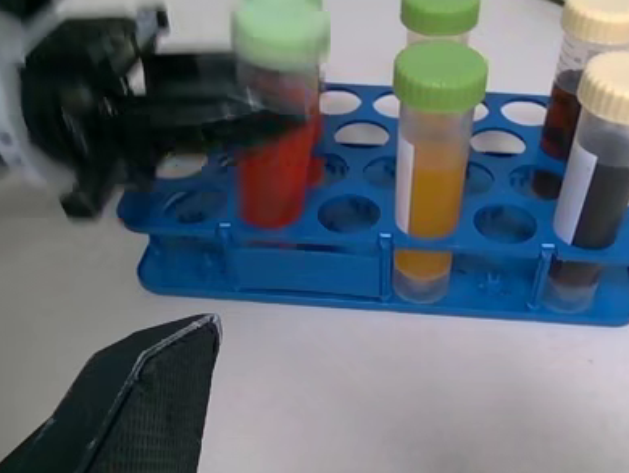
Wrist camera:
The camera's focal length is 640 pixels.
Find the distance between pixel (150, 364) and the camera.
7.8 centimeters

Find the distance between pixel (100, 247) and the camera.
34.5 centimeters

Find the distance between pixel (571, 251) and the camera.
26.2 centimeters

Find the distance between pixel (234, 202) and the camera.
29.6 centimeters

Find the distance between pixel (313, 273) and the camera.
29.1 centimeters

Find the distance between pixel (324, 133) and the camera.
33.5 centimeters

